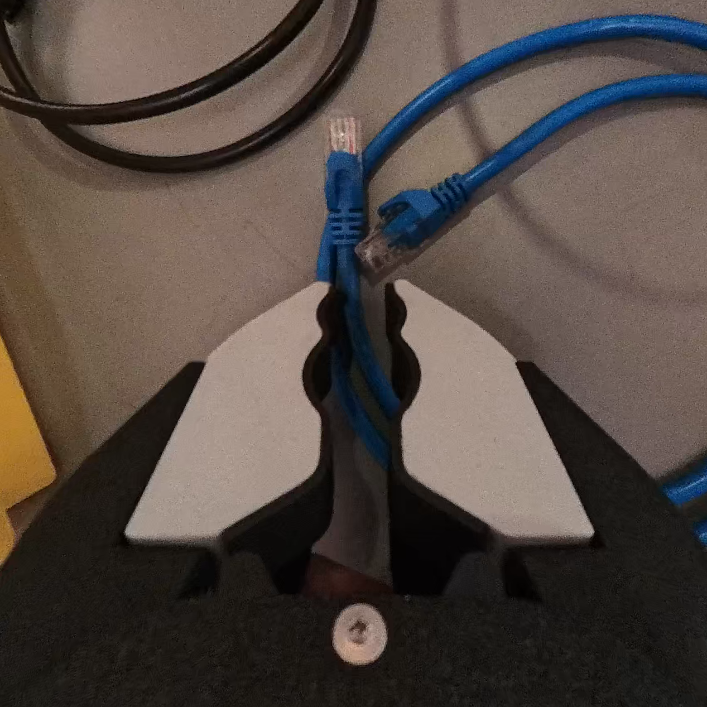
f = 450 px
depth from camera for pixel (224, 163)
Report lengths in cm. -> 15.6
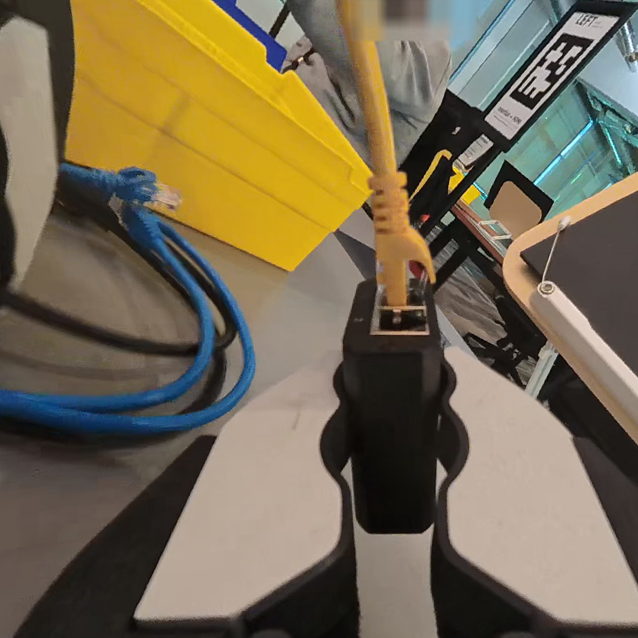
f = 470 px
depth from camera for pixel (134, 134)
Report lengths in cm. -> 30.9
